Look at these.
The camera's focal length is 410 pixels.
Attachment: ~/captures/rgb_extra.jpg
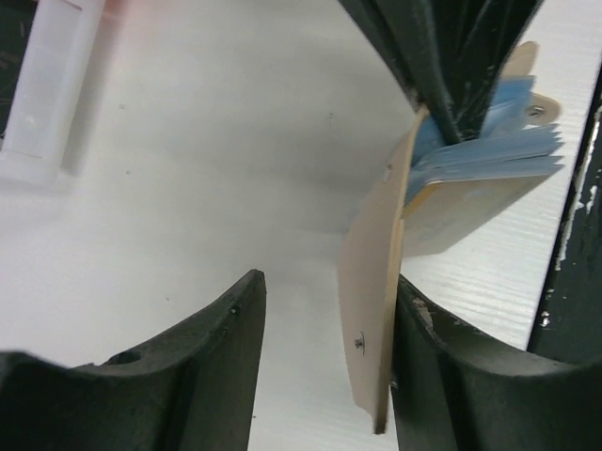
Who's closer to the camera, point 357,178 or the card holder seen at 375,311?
The card holder seen at 375,311.
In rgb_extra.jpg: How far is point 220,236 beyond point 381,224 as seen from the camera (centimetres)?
Approx. 13 cm.
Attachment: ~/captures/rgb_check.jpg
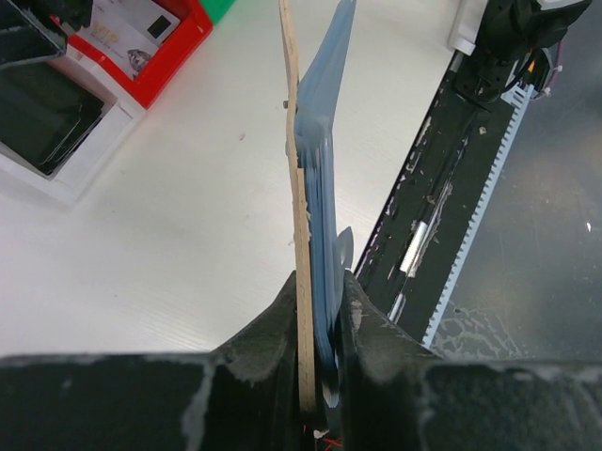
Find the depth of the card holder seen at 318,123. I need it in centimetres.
Approx. 10 cm.
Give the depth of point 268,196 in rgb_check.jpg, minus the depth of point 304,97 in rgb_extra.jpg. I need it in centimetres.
23 cm.
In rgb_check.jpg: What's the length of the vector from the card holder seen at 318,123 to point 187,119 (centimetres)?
Approx. 39 cm.
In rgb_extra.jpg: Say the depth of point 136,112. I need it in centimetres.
Approx. 27 cm.
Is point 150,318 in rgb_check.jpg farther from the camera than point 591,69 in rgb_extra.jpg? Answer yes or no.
Yes.
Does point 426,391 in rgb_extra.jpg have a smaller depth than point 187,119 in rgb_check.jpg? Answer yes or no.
Yes.
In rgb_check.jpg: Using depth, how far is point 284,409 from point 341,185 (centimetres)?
Approx. 44 cm.
